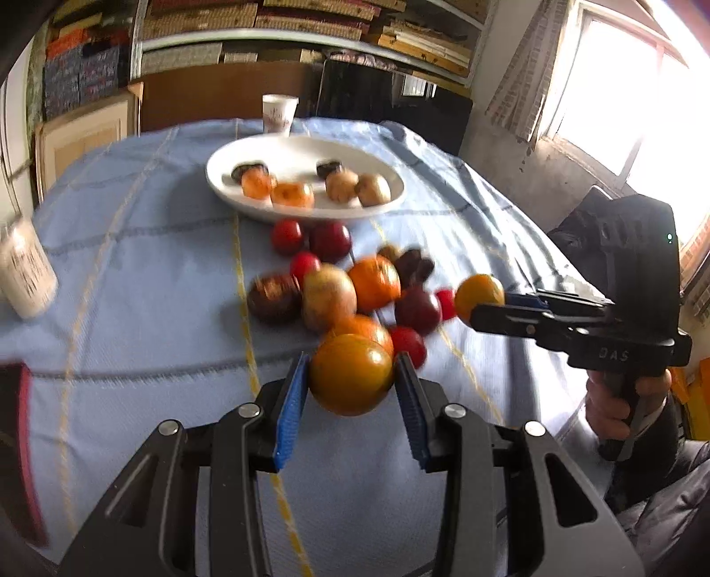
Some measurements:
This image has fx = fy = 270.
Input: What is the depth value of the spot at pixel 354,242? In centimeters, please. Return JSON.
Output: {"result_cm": 28.4}
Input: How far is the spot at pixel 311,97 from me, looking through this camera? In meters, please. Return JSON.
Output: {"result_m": 1.092}
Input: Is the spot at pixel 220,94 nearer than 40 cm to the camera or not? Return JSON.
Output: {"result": false}
